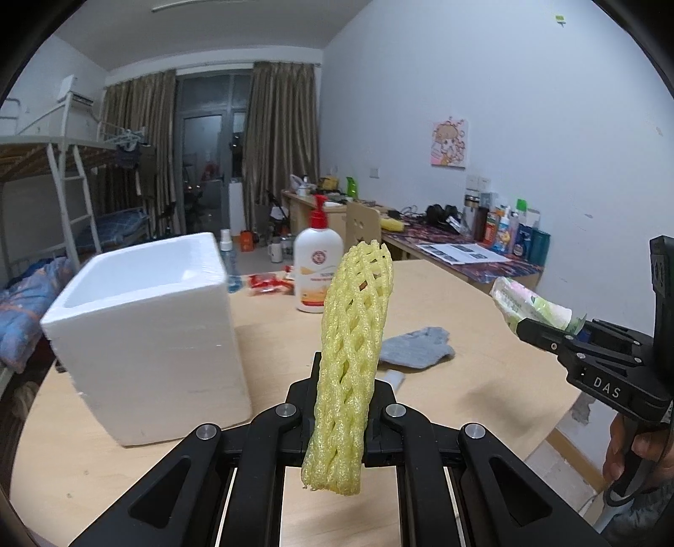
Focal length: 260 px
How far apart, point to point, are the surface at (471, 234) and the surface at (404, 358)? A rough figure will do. Somewhere around 40 inches.
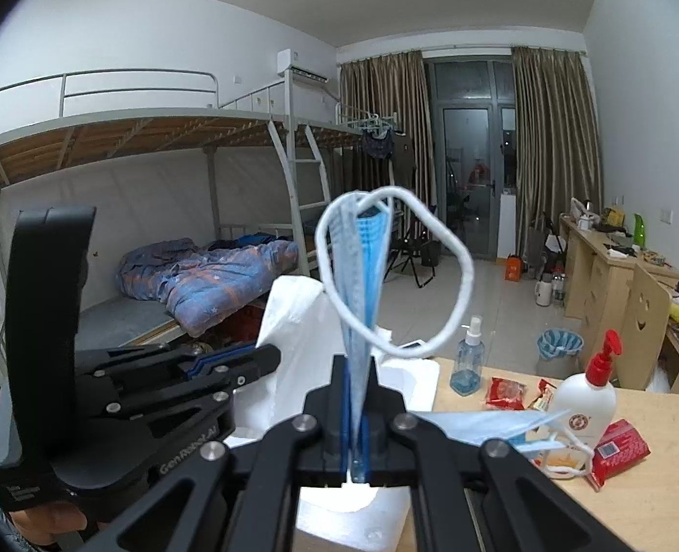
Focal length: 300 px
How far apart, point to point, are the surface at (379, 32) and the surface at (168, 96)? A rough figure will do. Somewhere around 110 inches.
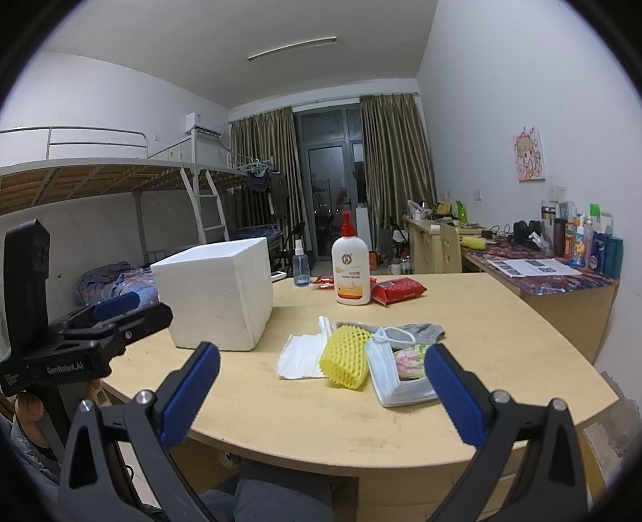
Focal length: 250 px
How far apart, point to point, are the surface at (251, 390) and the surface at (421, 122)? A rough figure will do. Somewhere around 164 inches.
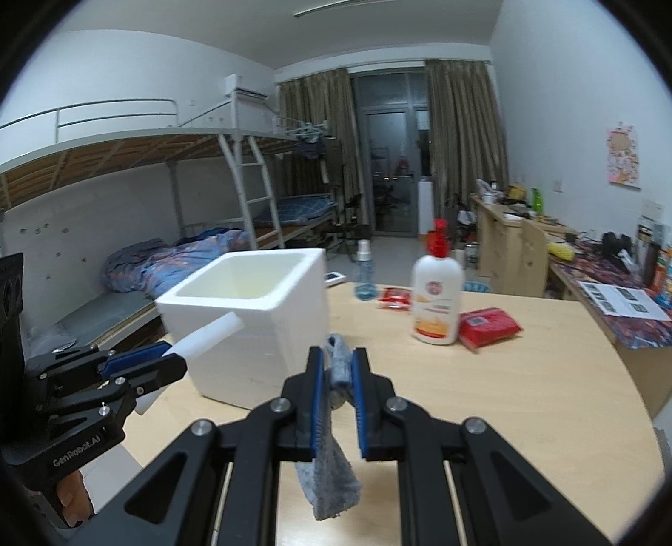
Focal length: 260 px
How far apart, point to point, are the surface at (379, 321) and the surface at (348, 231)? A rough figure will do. Somewhere around 110 inches.
